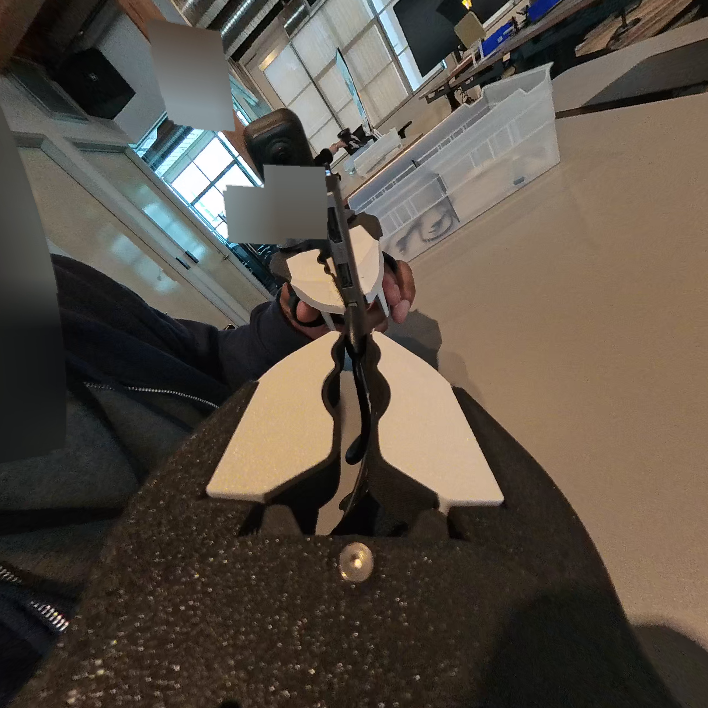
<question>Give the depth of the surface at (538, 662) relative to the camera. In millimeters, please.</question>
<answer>Estimated at 41 millimeters.</answer>
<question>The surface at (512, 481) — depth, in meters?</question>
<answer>Somewhere near 0.068 meters.</answer>
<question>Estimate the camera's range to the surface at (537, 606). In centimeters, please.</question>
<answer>4.6 centimeters.</answer>
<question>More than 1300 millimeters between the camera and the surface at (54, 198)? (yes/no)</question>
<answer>Yes</answer>
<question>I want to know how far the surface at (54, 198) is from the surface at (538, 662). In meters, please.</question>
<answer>Looks like 3.458 meters.</answer>
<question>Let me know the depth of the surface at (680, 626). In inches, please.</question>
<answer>4.0 inches.</answer>
